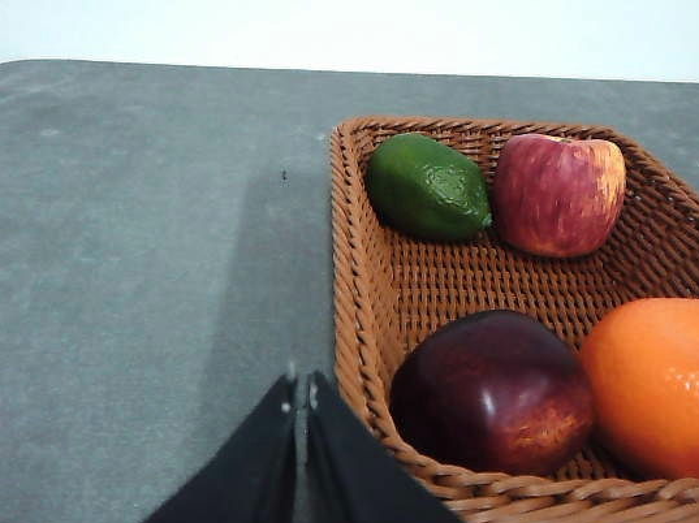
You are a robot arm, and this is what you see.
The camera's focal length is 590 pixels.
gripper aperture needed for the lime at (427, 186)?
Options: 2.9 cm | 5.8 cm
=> 5.8 cm
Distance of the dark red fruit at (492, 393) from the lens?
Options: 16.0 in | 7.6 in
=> 7.6 in
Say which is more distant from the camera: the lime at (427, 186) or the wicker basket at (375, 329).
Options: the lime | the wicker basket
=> the lime
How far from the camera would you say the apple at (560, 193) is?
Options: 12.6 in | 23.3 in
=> 12.6 in
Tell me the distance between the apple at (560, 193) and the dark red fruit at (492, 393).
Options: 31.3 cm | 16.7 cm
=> 16.7 cm
